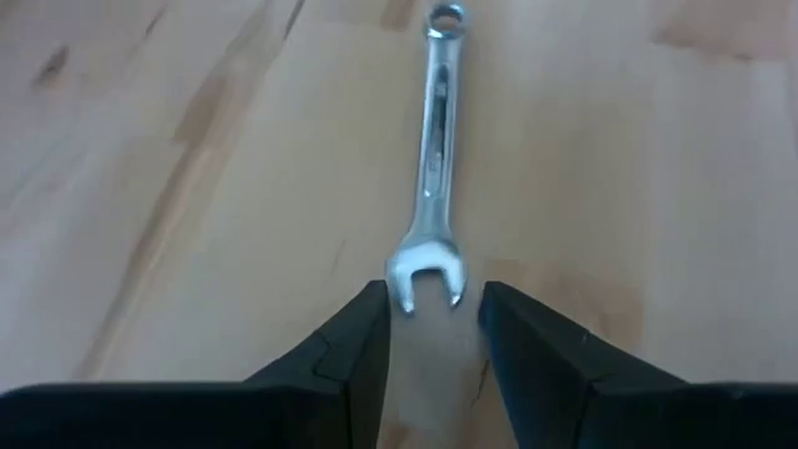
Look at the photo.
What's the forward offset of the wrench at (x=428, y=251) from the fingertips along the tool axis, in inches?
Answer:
0.3 in.
